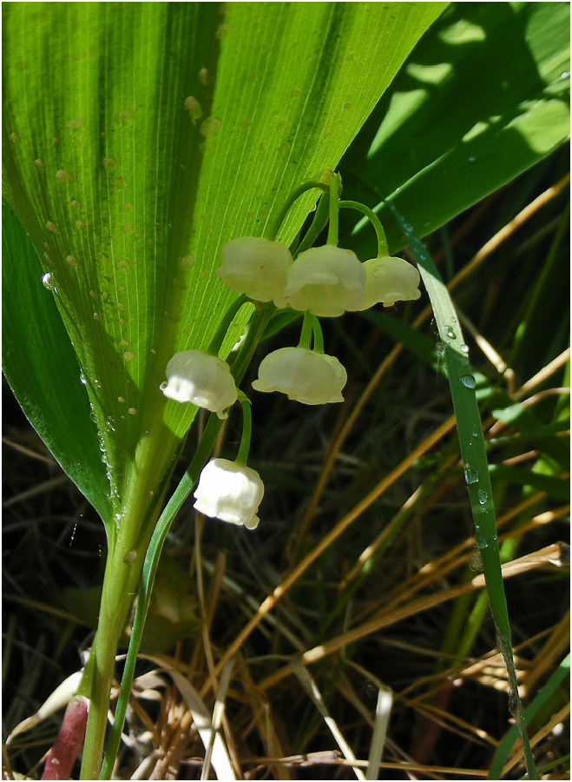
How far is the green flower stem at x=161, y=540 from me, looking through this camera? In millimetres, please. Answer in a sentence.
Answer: Along the camera's viewing axis, the green flower stem at x=161, y=540 is 105 mm out.
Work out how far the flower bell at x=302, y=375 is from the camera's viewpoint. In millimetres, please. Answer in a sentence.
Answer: The estimated depth of the flower bell at x=302, y=375 from the camera is 91 mm.
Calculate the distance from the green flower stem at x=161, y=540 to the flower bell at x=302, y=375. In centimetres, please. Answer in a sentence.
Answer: A string stretched from the green flower stem at x=161, y=540 to the flower bell at x=302, y=375 would measure 2.8 cm.
